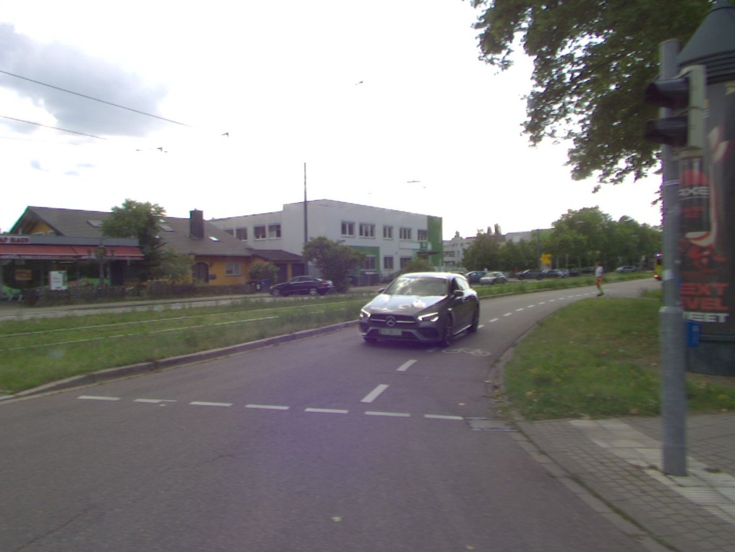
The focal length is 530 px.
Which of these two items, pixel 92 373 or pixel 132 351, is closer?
pixel 92 373

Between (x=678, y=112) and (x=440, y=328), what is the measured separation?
6871 mm

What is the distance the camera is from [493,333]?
1337 cm

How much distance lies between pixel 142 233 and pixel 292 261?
18.0 meters

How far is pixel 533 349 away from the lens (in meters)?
9.82

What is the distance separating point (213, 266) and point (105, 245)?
13.6m

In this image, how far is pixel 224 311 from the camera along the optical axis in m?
20.3

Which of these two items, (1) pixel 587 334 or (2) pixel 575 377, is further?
(1) pixel 587 334

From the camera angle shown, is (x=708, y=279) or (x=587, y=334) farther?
(x=587, y=334)

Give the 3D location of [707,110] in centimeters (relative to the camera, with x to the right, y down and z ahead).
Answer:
(240, -113, 398)

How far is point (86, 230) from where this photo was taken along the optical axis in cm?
4168

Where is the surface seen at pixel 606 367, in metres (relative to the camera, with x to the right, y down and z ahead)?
(3.51, 1.30, 8.16)

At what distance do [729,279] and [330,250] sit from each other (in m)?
36.5

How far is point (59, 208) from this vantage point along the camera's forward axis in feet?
146

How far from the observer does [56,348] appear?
33.5 ft

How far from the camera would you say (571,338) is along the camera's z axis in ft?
37.1

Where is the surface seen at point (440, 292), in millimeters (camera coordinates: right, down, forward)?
(1681, 377, 12667)

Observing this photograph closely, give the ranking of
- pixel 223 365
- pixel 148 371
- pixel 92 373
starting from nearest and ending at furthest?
pixel 92 373 → pixel 148 371 → pixel 223 365

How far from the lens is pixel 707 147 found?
405 centimetres

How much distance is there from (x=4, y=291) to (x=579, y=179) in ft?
109

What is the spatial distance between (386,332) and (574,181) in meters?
16.4

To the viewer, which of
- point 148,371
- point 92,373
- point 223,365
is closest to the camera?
point 92,373

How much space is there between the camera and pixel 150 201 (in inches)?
1583
